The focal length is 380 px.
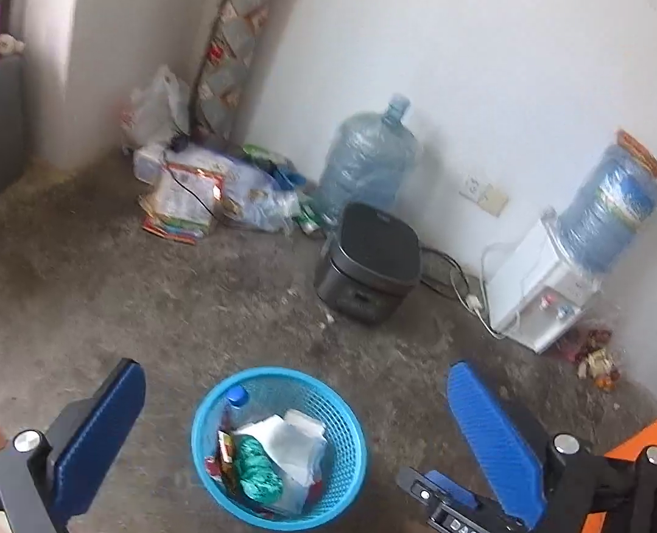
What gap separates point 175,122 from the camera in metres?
1.095

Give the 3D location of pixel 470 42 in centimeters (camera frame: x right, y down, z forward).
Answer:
(45.9, -68.6, 94.9)

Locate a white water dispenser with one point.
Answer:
(539,294)

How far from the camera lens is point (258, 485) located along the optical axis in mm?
432

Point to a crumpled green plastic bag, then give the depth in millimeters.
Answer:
(256, 473), 455 millimeters

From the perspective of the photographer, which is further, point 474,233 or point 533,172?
point 474,233

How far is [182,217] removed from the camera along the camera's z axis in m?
0.973

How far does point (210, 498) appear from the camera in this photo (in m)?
0.552

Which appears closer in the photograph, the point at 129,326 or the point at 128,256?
the point at 129,326

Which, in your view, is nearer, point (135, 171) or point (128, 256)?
point (128, 256)

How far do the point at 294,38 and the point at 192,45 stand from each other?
0.397m

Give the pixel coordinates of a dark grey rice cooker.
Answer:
(369, 263)

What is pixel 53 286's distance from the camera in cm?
69.0

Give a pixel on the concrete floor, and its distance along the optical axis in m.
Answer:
[98,303], 0.721 m

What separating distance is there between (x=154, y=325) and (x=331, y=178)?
680mm

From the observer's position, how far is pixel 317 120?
49.12 inches

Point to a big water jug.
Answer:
[366,163]

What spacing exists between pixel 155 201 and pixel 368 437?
0.827m

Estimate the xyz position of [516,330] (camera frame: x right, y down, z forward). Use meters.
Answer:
(0.667, 0.226, 1.193)

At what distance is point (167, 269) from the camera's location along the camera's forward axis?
867mm

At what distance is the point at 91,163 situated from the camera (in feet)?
3.326

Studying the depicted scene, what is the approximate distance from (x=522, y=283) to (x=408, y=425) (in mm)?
639

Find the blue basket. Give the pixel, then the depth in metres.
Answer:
[335, 507], 0.438 metres
